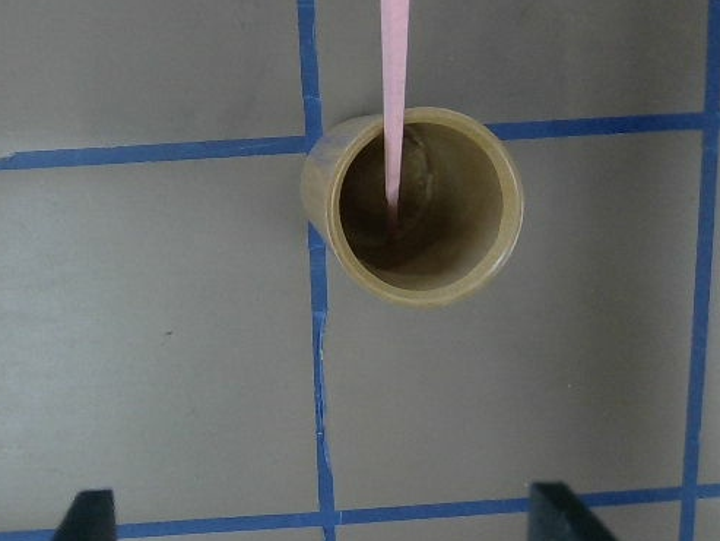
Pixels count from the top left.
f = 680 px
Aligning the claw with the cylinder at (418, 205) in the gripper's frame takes 3 inches right and 2 inches up.
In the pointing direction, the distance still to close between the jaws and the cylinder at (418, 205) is 9 inches.
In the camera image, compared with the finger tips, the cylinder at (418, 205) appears higher.
